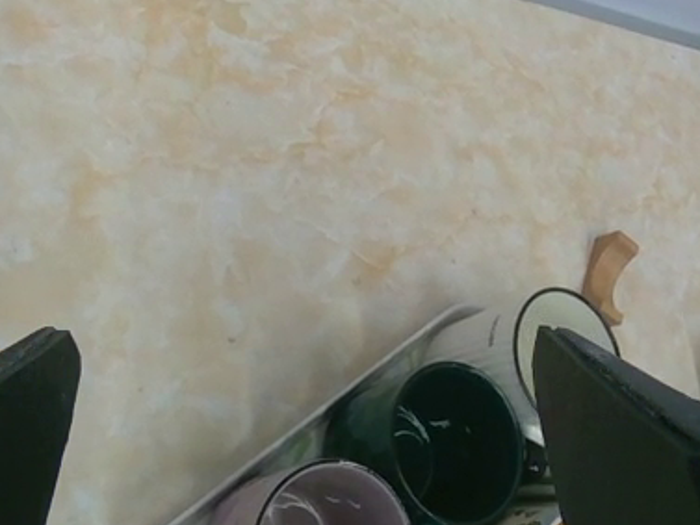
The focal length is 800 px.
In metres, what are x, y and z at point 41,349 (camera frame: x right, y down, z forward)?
(-0.050, 0.014, 0.128)

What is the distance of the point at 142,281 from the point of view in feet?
1.521

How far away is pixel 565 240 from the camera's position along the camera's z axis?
2.163 feet

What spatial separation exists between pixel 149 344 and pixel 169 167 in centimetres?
11.1

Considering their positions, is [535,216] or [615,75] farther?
[615,75]

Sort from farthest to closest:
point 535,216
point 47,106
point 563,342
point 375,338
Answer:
point 535,216
point 375,338
point 47,106
point 563,342

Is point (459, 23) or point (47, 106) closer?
point (47, 106)

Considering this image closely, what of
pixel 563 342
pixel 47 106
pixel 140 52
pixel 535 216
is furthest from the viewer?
pixel 535 216

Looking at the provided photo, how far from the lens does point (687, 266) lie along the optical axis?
0.734 meters

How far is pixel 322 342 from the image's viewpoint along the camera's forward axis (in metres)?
0.516

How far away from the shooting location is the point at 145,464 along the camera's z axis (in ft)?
1.438

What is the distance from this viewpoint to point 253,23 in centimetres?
55.1

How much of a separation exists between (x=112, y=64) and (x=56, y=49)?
0.034 metres

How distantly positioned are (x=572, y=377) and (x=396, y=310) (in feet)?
1.388

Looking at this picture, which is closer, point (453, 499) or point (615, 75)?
point (453, 499)

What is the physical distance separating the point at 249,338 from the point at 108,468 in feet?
0.372

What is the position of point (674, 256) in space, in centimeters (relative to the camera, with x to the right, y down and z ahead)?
(28.6, -0.5, 72.6)

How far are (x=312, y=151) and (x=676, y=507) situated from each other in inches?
18.56

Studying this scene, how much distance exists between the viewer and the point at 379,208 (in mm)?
568

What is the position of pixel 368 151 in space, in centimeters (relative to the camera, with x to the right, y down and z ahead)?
(1.2, -8.0, 57.6)

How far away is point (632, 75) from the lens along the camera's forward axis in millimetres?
765

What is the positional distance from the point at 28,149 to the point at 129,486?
0.649 feet

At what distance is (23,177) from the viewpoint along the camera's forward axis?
442mm
